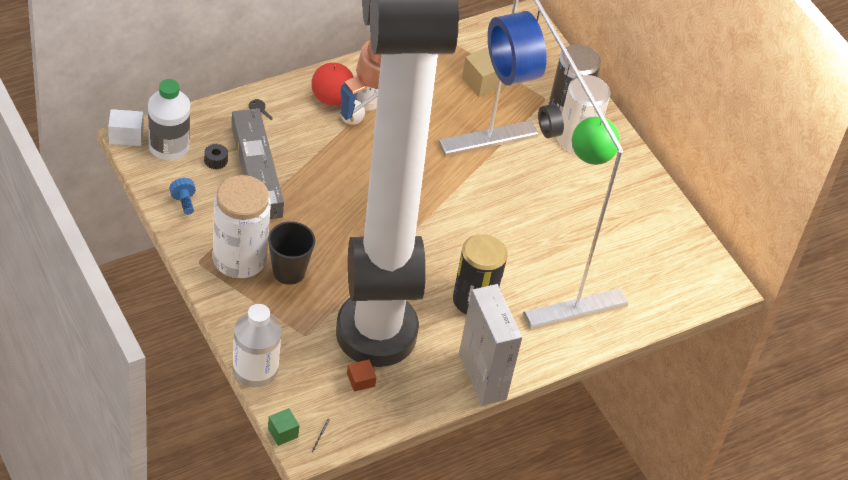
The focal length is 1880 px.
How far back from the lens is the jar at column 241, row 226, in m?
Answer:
2.67
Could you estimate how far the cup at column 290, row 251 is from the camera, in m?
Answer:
2.79
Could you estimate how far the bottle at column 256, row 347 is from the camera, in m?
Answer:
2.58
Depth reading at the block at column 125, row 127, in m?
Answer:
2.88
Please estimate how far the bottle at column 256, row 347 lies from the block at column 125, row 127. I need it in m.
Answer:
0.49
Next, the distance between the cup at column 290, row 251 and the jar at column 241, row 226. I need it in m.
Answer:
0.14
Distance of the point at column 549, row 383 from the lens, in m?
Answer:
2.71
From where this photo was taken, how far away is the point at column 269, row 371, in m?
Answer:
2.63
